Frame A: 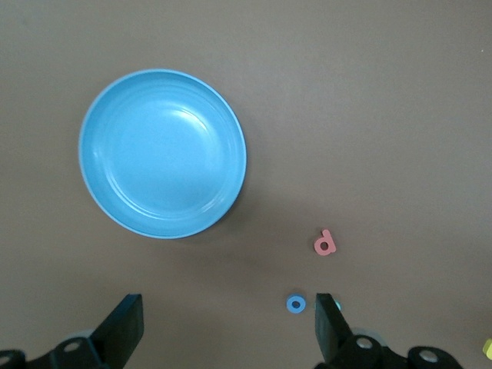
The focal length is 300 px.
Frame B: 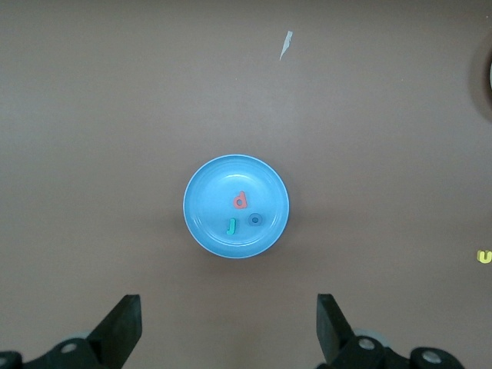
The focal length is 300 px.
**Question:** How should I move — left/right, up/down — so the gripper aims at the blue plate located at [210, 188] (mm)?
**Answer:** Left 62 mm and up 24 mm.

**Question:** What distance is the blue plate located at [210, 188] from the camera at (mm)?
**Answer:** Approximately 575 mm.

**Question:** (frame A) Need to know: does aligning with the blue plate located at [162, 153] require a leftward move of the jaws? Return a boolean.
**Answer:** True

